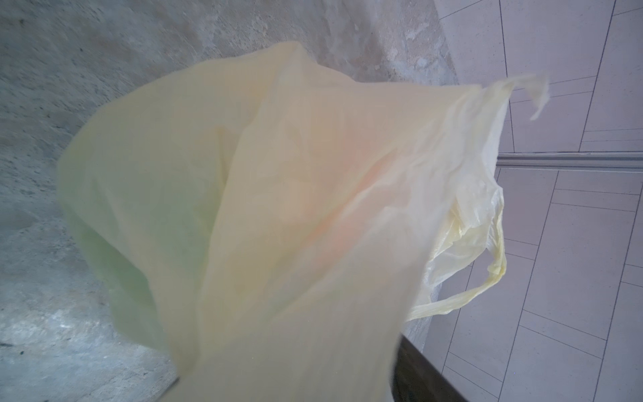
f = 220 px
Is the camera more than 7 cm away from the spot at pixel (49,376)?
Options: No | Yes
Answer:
Yes
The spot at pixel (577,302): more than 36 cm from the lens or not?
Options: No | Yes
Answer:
Yes
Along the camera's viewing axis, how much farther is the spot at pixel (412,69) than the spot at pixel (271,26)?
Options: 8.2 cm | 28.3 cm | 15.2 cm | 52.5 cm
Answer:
15.2 cm
